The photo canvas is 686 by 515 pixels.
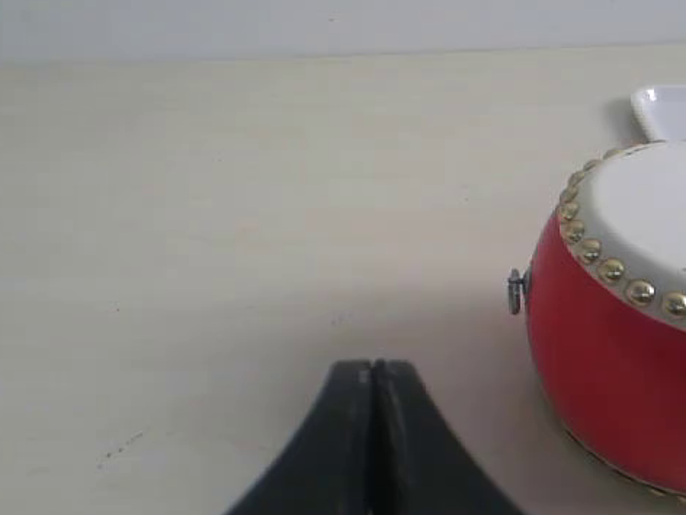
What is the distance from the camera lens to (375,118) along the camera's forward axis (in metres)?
0.576

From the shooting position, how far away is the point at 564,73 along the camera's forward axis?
624 mm

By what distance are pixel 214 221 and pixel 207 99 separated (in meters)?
0.193

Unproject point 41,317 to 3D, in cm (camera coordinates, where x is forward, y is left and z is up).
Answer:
(40.8, 16.6, -3.3)

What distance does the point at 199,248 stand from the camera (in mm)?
448

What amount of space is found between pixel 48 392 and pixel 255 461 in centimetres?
11.6

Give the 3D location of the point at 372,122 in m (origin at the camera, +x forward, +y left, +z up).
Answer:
(0.569, -0.024, 0.108)

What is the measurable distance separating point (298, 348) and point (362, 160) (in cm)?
19.3

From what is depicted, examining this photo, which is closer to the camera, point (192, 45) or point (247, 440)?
point (247, 440)

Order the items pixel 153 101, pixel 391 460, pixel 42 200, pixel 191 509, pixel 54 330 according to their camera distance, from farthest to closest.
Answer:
pixel 153 101, pixel 42 200, pixel 54 330, pixel 191 509, pixel 391 460

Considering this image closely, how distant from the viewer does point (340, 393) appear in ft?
0.336

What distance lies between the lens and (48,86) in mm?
664

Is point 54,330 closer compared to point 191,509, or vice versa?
point 191,509

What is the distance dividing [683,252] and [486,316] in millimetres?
150

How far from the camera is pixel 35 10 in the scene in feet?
2.137

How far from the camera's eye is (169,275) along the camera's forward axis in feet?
1.408

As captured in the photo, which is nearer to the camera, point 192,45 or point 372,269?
point 372,269

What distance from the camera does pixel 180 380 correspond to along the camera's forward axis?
0.362 meters

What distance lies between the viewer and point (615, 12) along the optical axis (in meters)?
0.651

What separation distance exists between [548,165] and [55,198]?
346mm

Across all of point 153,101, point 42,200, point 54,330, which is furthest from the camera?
point 153,101

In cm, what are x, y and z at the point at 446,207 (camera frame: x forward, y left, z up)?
(46.8, -6.9, 3.3)

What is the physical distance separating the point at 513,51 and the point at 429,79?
9.9cm
